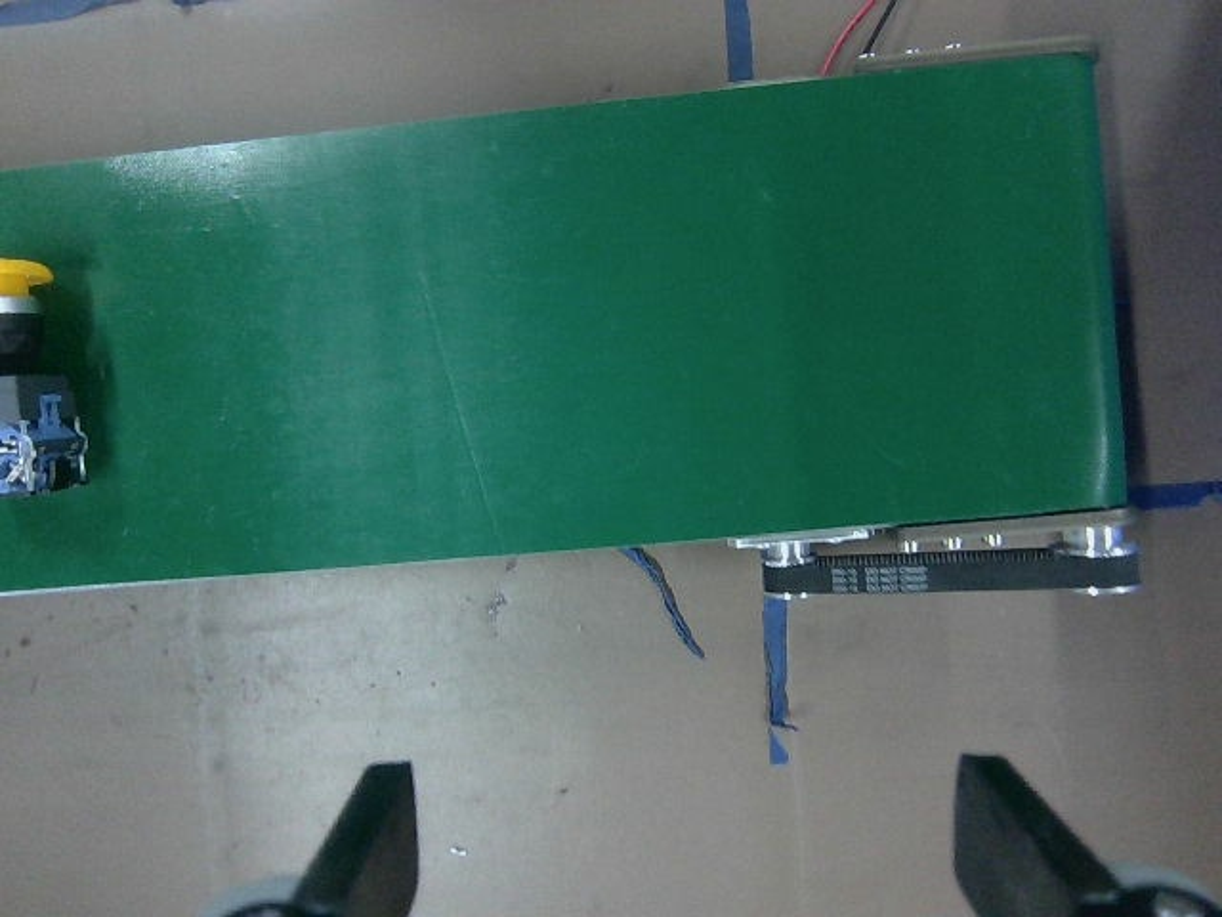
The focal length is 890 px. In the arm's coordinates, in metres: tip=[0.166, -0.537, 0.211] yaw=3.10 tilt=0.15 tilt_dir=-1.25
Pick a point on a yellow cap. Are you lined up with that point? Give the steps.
Yellow cap: at (20, 276)
Where the gripper would land: (673, 611)
Error right in the picture ≈ -0.218 m
Error up in the picture ≈ 0.128 m
Picture right, in the arm's axes = (cos(yaw), sin(yaw)) = (cos(3.10), sin(3.10)) = (-0.999, 0.042)
Picture up, in the arm's axes = (-sin(yaw), cos(yaw)) = (-0.042, -0.999)
Move = error right · picture right + error up · picture up = -0.218 · (-0.999, 0.042) + 0.128 · (-0.042, -0.999) = (0.212, -0.137) m
New position = tip + move = (0.166, -0.537) + (0.212, -0.137) = (0.378, -0.674) m
Distance to move = √(0.212² + (-0.137)²) = 0.252 m
Lined up (within 0.02 m)? 0.252 ≥ 0.02, so no
